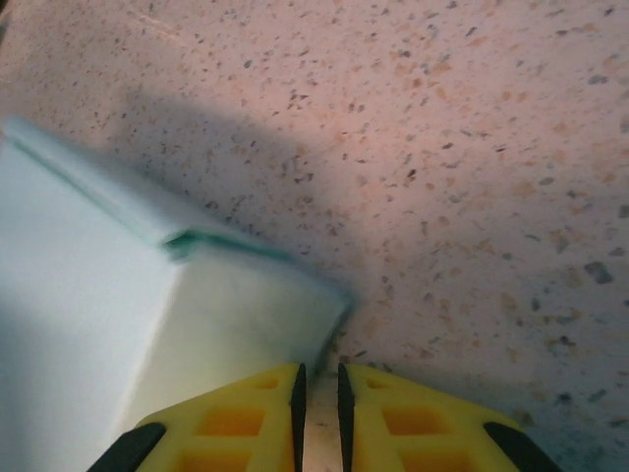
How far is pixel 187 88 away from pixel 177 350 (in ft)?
0.37

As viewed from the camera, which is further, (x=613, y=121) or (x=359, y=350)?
(x=359, y=350)

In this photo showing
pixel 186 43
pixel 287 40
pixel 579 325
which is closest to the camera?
pixel 579 325

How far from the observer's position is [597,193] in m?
0.08

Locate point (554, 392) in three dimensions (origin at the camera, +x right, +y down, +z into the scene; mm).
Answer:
(47, 30, 74)

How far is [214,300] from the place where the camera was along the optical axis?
0.268 feet

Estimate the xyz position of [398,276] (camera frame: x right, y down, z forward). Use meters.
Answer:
(0.020, 0.009, 0.095)

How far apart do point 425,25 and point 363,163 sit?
0.04m

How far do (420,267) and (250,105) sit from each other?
8.1 cm

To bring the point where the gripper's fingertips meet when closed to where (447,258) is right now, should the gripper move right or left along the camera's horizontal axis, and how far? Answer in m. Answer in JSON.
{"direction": "right", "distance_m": 0.029}

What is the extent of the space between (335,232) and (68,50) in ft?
0.70

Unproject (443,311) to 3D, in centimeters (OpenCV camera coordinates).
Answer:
(2.9, 1.6, 8.8)

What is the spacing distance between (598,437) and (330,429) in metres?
0.06

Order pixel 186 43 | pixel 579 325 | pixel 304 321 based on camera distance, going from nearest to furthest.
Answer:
pixel 579 325 < pixel 304 321 < pixel 186 43

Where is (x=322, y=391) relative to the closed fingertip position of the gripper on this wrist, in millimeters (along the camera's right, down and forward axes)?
(0, 5, 7)

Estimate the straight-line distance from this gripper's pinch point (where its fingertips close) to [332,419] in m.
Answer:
0.01

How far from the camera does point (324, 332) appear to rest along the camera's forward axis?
0.10 m

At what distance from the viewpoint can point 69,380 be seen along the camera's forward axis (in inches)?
3.54

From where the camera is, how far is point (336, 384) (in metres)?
0.10

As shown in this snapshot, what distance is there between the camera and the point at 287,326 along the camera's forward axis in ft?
0.30

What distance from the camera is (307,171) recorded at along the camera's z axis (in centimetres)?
11.4

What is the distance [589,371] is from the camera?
0.07m

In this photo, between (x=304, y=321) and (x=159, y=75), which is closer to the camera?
(x=304, y=321)

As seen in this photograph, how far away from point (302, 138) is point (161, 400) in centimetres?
8.0

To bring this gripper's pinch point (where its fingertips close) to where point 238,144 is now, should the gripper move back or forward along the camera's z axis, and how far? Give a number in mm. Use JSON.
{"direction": "forward", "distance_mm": 39}

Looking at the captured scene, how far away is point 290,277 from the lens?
0.09m

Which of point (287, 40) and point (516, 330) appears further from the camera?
point (287, 40)
